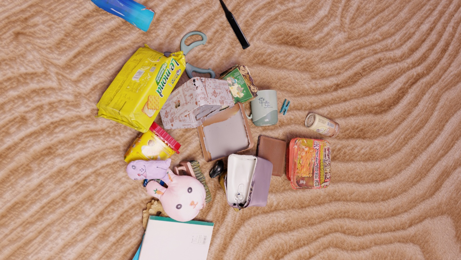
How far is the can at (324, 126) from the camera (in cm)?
116.2
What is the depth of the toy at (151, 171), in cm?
82.0
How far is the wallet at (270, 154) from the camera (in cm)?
107.8
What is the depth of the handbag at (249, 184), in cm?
94.5
